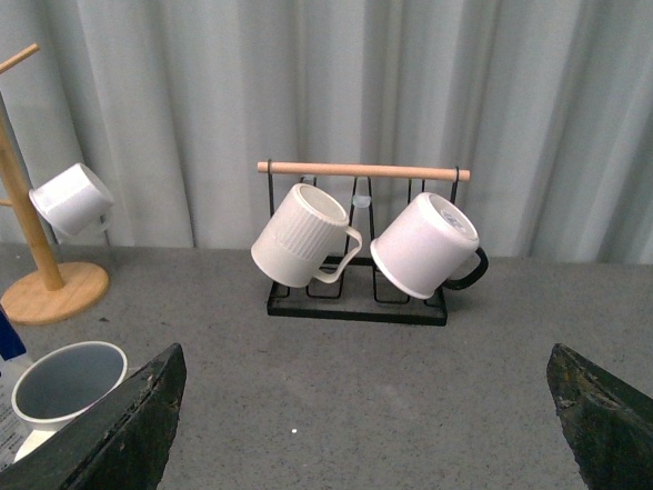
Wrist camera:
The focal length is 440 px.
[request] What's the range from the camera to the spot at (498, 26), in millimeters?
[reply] 573
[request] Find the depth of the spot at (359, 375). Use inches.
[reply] 18.4
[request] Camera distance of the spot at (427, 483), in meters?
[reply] 0.362
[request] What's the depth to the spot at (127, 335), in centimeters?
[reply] 52.1
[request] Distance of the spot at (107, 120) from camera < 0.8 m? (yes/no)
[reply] Yes
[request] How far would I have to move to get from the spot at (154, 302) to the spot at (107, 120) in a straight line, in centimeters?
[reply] 25.0
